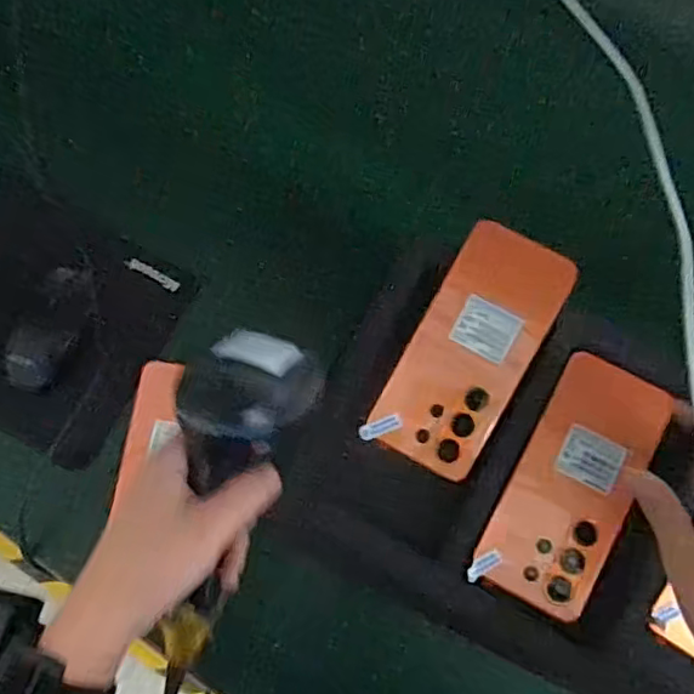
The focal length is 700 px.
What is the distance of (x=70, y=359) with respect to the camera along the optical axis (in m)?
0.602

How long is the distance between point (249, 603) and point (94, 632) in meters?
0.208

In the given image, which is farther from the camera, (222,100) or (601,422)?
(222,100)

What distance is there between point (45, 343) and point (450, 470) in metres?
0.362

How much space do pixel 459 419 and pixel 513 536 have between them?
86 mm

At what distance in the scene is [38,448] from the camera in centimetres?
59.2

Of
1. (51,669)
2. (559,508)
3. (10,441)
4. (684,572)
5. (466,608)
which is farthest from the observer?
(10,441)

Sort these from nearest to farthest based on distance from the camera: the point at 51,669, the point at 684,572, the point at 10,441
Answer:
the point at 51,669, the point at 684,572, the point at 10,441

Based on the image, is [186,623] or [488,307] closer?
[186,623]

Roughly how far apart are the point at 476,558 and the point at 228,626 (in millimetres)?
201

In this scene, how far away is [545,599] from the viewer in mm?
455

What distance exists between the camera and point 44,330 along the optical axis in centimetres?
60.1

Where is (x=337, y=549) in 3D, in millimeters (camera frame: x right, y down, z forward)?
(-7, 160, 551)

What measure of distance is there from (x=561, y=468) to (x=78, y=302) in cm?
42.4

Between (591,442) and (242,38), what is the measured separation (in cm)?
45.0

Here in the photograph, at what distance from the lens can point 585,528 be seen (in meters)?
0.459

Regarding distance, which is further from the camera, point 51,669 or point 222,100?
point 222,100

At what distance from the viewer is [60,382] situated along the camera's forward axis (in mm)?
599

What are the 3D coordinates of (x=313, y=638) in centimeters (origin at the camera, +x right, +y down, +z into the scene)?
(-2.6, 22.7, 54.1)

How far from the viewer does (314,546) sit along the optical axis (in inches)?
21.61

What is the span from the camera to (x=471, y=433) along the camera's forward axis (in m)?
0.474

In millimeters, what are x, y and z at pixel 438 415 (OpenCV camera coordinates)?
(63, 47, 479)

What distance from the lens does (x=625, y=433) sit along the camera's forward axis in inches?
21.61
